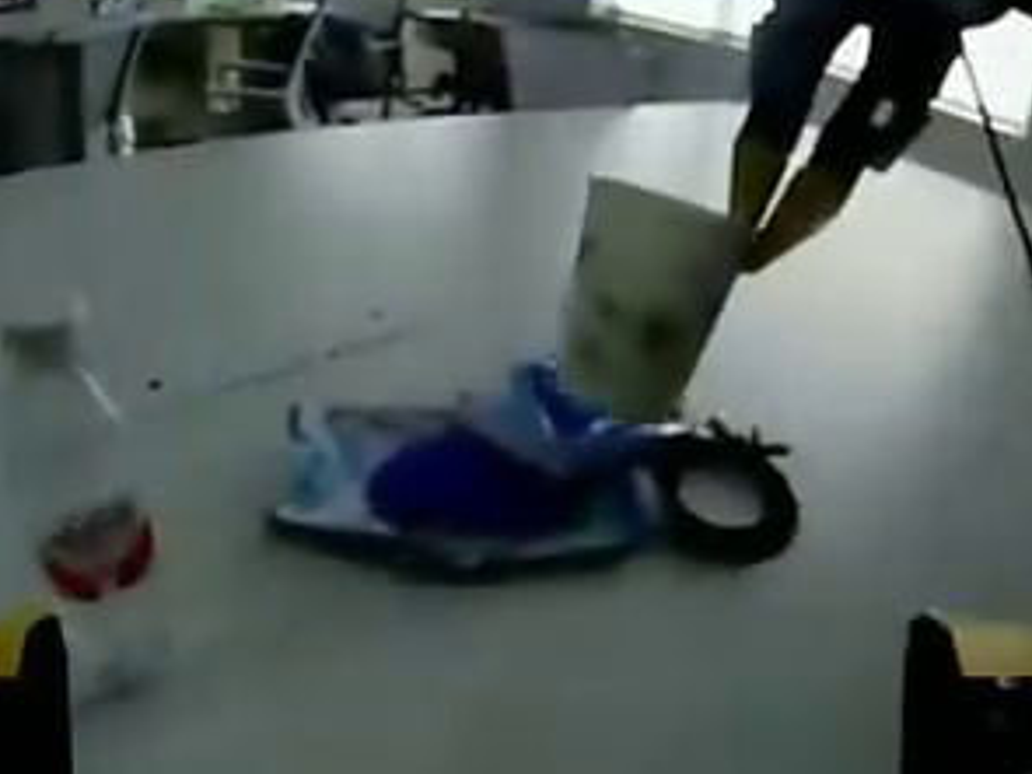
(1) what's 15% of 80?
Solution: 15% of 80 is 12.
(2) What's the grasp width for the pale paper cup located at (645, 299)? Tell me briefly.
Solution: The pale paper cup located at (645, 299) is roughly 0.056 metres across.
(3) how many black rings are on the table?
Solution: one
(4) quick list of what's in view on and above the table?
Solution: pale cup, blue and white item, black ring, clear bottle with red label, gripper arm
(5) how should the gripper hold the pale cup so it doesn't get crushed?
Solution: lightly, by the rim
